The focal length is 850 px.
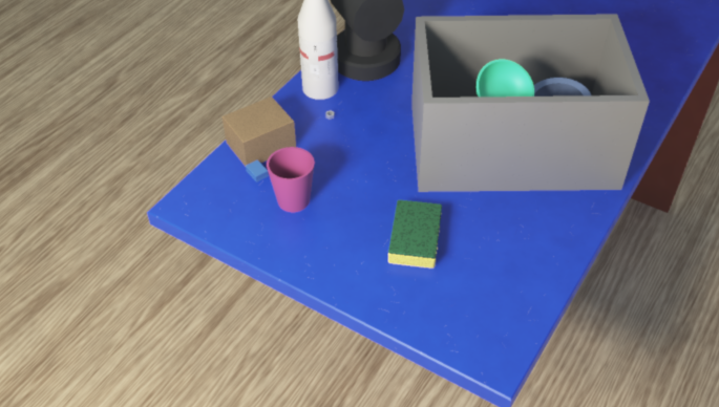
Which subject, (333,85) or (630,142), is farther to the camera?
(333,85)

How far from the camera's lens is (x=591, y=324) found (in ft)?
6.092

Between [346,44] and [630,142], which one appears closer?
[630,142]

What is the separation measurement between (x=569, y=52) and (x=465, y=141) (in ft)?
0.845

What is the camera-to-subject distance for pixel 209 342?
1.832 meters

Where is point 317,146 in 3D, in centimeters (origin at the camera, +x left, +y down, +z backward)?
(6.6, -8.9, -132.4)

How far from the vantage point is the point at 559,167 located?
1.220m

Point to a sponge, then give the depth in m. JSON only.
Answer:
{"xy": [415, 234], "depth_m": 1.163}

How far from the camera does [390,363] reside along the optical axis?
5.883ft

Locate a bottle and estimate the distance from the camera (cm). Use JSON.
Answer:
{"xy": [317, 37], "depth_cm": 131.0}

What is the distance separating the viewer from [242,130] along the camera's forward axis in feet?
4.155

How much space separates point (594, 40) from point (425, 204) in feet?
1.218

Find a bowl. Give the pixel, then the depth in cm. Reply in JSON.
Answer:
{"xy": [504, 80], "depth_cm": 121.7}

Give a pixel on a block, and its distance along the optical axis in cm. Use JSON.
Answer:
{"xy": [256, 171], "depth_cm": 126.9}

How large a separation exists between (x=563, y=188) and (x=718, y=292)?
86.5 cm

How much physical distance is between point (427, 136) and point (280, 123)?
23.8cm

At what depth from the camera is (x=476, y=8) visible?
1575 millimetres

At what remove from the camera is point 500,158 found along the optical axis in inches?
47.51

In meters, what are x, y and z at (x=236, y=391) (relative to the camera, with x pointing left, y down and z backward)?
(0.254, 0.389, -1.749)

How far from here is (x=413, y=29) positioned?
1.532 m
